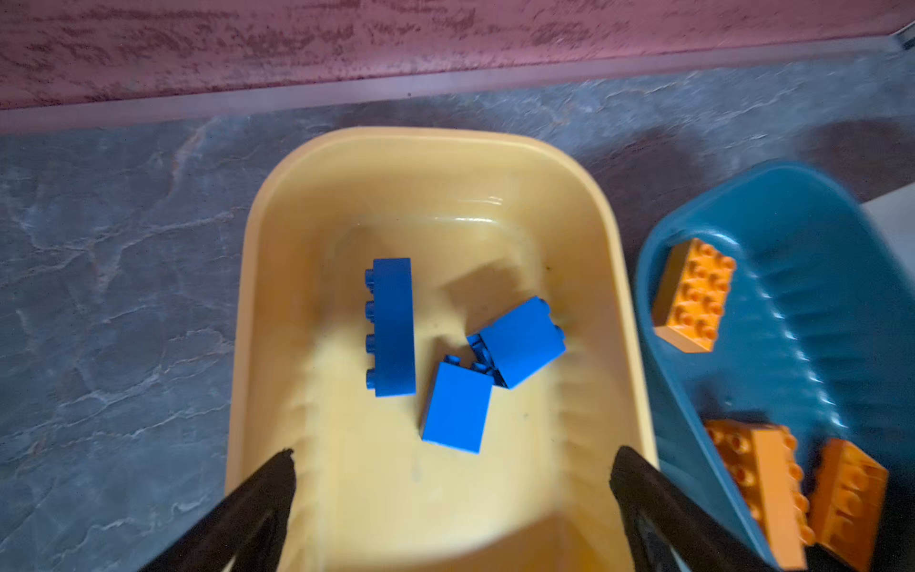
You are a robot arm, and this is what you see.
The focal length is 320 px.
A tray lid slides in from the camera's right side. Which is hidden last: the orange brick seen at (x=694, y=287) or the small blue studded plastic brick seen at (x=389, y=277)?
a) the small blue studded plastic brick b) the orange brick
a)
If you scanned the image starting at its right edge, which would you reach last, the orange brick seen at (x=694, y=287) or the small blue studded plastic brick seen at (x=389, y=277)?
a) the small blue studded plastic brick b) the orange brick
a)
